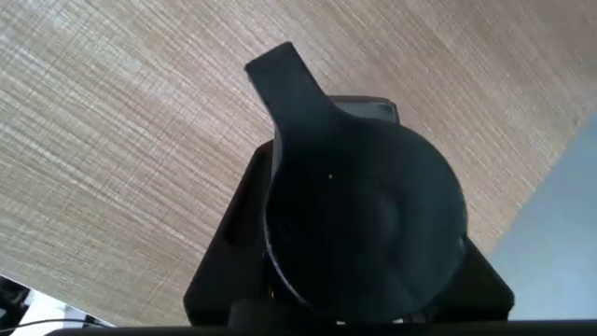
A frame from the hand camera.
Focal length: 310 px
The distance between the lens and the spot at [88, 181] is 16.0 cm.
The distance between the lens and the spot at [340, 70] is 18.7 cm.
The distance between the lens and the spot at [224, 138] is 17.6 cm.
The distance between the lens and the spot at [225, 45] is 16.8 cm.
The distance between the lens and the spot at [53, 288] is 16.5 cm.
